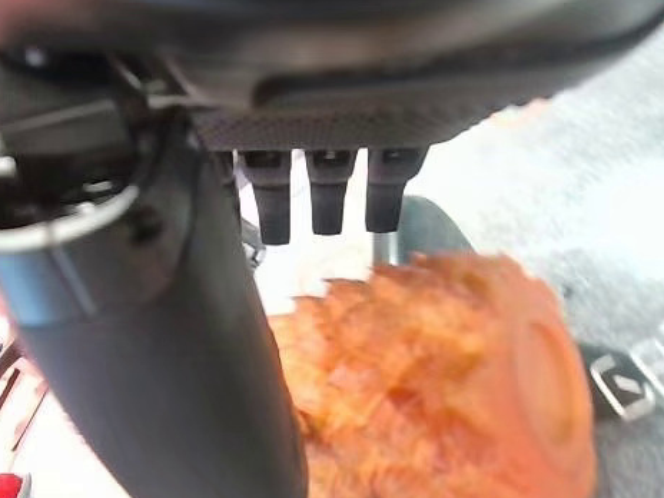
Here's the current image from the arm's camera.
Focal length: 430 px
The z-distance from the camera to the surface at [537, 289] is 15 cm.
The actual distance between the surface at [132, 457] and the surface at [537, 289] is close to 14 cm.
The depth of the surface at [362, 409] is 11 cm.
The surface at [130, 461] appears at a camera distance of 6 cm.
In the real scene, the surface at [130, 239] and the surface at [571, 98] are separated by 71 cm, point to point.
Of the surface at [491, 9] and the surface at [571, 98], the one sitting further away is the surface at [571, 98].
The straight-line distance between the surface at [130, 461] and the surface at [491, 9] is 7 cm.
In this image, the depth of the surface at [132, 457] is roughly 6 cm.
